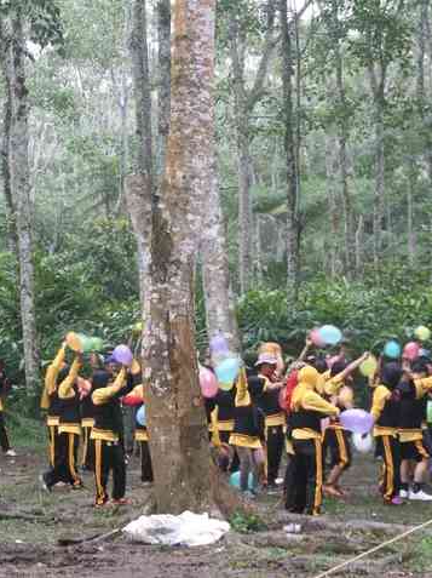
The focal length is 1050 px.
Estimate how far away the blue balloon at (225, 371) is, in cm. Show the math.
Endpoints: (227, 356), (227, 389)
True size: about 34.1 cm
Apparent size = 389 - 356 = 33 px
Distance from the camera = focal length * true size / apparent size = 1050 * 34.1 / 33 = 1085.0 cm
